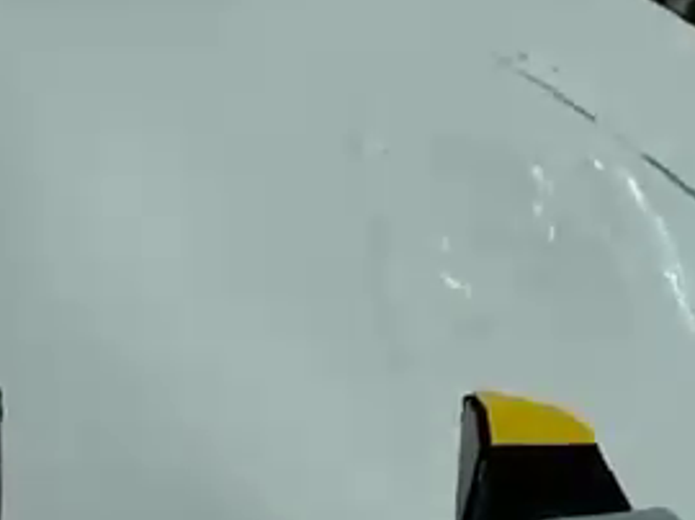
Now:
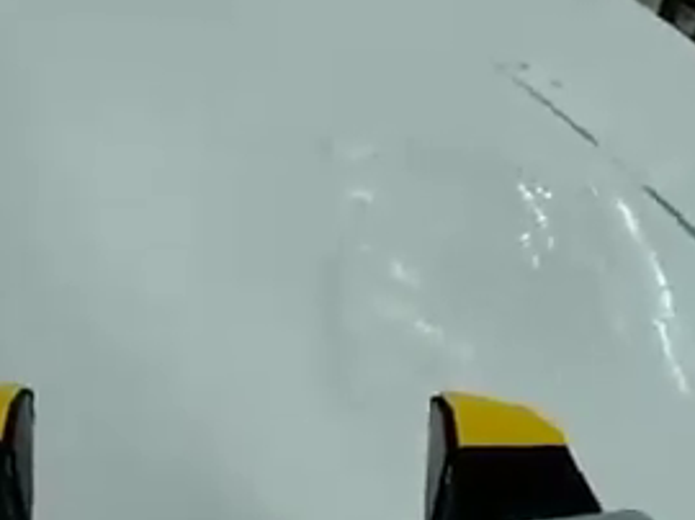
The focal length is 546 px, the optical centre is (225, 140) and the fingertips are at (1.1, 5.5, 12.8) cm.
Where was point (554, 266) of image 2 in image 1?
[566, 238]
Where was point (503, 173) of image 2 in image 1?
[513, 158]
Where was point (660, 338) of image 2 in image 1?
[672, 290]
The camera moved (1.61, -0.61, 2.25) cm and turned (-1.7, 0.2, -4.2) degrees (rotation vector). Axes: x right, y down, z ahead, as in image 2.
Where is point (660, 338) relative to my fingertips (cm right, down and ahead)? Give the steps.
In image 1: (672, 290)
Lens distortion: too large to triangulate
Depth ≈ 22.3 cm
Right of the camera ≈ 24.9 cm
Down from the camera ≈ 11.3 cm
From the fingertips = (right, down, depth) − fingertips = (24.9, 11.3, 22.3) − (1.1, 5.5, 12.8) = (23.8, 5.8, 9.5) cm
Between the fingers? no
